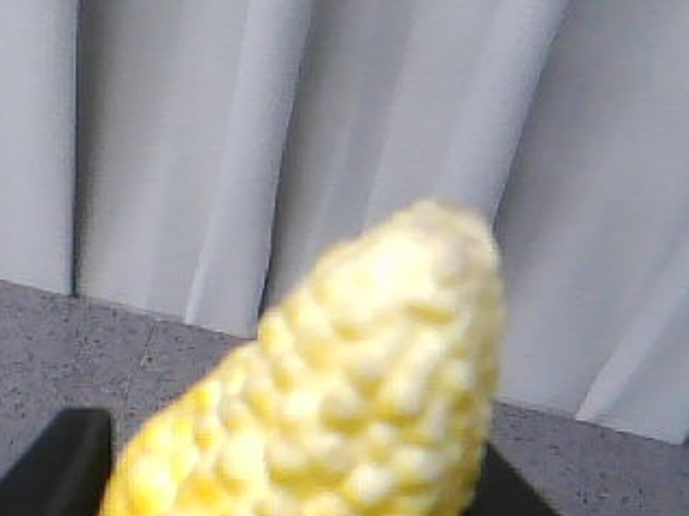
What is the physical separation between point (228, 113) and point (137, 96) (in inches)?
2.33

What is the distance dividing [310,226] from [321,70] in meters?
0.12

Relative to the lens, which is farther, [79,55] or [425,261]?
[79,55]

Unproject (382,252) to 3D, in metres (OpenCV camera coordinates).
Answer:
(0.003, 0.000, 0.092)

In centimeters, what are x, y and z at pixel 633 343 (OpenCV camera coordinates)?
(17.4, 5.2, 67.0)

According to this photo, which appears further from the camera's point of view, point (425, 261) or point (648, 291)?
point (648, 291)

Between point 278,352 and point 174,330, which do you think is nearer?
point 278,352

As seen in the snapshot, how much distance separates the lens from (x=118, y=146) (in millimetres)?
629

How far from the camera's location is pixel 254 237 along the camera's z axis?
653mm

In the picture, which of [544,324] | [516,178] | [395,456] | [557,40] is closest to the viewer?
[395,456]

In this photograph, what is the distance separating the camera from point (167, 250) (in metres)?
0.67

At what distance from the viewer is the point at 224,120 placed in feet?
1.93

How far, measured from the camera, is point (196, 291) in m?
0.68

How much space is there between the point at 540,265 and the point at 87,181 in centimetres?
27.9

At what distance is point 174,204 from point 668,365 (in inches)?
12.48

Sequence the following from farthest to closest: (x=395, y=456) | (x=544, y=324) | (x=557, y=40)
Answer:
(x=544, y=324) → (x=557, y=40) → (x=395, y=456)

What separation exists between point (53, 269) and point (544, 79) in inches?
13.09

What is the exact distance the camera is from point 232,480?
0.307 ft

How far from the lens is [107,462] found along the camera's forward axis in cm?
10.4

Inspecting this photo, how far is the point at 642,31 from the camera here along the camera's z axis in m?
0.55

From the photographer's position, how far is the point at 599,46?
0.55 m

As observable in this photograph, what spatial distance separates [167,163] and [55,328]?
0.466ft

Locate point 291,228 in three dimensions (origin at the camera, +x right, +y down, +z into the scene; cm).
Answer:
(-3.3, -1.8, 65.9)
